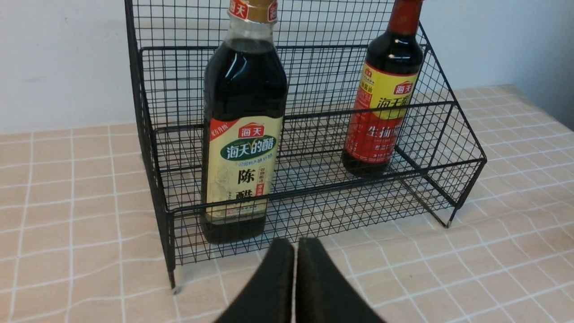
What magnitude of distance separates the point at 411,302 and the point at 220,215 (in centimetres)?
22.4

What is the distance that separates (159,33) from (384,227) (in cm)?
39.6

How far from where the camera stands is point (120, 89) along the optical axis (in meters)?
0.579

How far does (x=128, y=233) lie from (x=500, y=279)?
430mm

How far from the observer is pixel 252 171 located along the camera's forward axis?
361mm

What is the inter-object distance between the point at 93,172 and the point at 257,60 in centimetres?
32.6

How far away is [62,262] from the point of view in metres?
0.407

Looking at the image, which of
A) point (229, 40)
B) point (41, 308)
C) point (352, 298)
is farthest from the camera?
point (41, 308)

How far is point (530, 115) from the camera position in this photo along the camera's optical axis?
2.835ft

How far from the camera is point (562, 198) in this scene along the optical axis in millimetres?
633

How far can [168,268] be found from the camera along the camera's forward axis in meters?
0.383

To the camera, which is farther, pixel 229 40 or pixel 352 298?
pixel 229 40

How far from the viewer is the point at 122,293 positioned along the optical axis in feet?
1.274

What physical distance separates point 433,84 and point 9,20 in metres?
0.762

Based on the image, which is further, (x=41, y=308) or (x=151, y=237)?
(x=151, y=237)

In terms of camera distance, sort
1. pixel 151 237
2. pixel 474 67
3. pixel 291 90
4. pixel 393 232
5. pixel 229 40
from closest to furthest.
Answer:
pixel 229 40
pixel 151 237
pixel 393 232
pixel 291 90
pixel 474 67

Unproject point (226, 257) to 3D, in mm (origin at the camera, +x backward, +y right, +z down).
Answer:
(-440, -68, 99)

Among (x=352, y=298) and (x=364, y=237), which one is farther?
(x=364, y=237)

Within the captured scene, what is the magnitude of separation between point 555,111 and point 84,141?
3.839ft

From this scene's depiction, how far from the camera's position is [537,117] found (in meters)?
0.865

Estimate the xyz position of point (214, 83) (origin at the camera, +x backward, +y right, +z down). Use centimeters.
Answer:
(-31.0, -5.7, -6.4)

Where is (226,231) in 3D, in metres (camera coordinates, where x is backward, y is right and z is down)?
(-0.402, -0.062, 0.065)

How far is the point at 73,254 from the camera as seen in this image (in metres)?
0.418
